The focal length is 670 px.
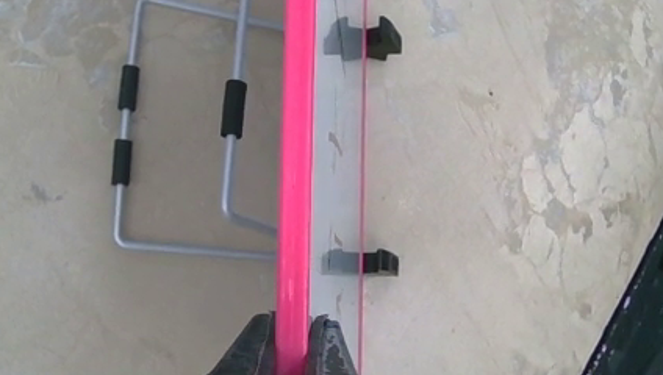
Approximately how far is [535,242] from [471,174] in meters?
0.07

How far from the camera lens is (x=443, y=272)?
464 millimetres

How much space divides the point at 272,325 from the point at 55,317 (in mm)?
274

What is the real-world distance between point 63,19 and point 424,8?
0.810ft

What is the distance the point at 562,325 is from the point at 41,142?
378 millimetres

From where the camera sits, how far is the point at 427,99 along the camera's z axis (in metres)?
0.48

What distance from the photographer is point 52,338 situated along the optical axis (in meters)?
0.36

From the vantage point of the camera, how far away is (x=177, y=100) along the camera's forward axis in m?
0.41

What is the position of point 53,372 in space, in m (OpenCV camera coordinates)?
(-0.151, 0.101, 0.359)

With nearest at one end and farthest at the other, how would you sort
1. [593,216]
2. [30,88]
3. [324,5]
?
[324,5] → [30,88] → [593,216]

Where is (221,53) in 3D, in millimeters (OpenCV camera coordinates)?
(-70, -84, 428)

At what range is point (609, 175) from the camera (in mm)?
537

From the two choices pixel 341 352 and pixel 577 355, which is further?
pixel 577 355

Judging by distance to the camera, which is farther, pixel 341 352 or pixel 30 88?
pixel 30 88

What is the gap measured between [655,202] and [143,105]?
41.3cm

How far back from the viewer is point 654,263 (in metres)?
0.53

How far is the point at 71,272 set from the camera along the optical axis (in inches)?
14.61

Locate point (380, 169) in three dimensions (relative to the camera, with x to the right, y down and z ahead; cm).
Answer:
(3.3, -1.2, 45.8)

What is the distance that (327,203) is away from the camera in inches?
5.98

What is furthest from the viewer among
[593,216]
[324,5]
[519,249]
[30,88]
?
[593,216]

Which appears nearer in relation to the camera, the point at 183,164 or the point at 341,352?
the point at 341,352

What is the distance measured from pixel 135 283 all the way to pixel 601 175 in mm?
366

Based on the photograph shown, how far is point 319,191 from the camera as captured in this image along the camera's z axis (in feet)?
0.46
